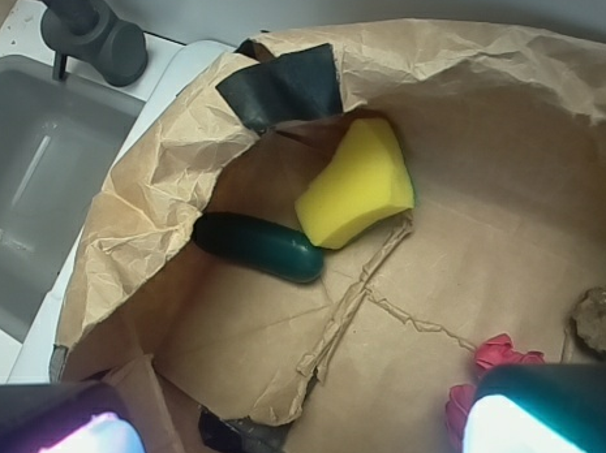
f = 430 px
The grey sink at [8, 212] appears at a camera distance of 33 cm.
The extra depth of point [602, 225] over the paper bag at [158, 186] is 7 cm.
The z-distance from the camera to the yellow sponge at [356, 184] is 20 cm.
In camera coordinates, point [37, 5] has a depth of 35 cm.
